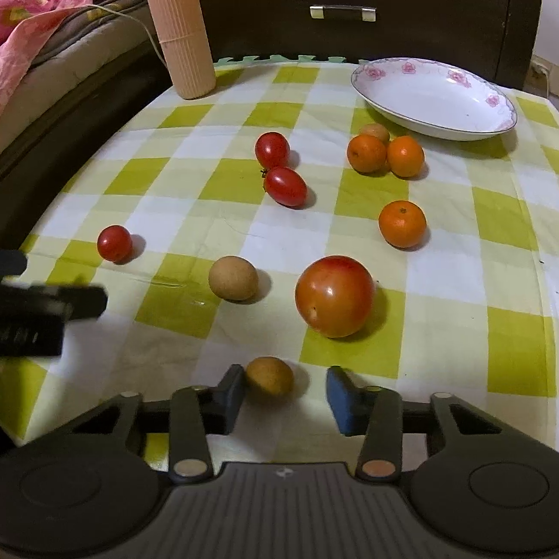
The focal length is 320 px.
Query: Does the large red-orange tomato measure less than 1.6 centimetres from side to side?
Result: No.
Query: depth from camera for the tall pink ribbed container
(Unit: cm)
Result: 31.6
